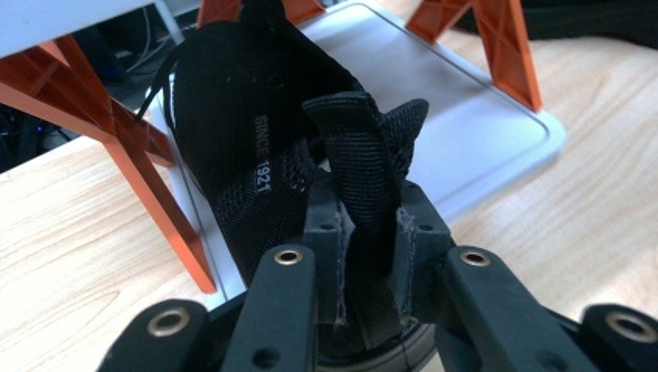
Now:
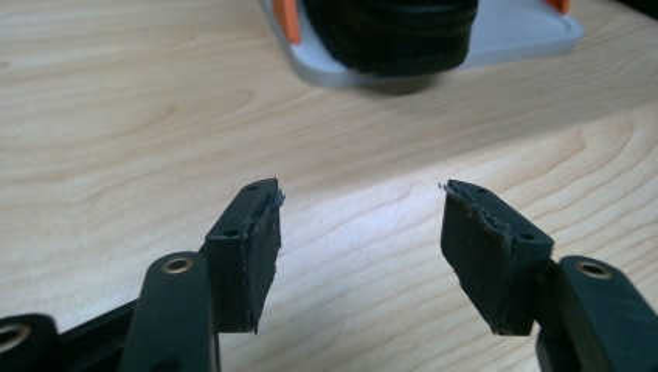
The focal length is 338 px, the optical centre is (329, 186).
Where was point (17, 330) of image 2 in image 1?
on the gripper
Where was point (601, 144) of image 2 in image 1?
hidden
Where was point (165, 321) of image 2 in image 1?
on the gripper
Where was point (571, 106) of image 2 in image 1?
[570, 266]
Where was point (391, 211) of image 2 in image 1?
out of view
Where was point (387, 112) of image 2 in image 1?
hidden
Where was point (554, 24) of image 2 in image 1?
[529, 128]
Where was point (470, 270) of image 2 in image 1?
on the gripper
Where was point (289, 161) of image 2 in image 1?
out of view
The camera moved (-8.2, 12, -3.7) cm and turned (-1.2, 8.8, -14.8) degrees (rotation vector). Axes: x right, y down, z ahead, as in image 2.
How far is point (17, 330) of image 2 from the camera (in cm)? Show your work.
Same point in image 1: it moves with the camera, so can't triangulate
Estimated depth ~ 5.3 cm
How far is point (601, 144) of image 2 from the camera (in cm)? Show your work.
Same point in image 1: hidden, so can't triangulate
Estimated depth ~ 20.9 cm
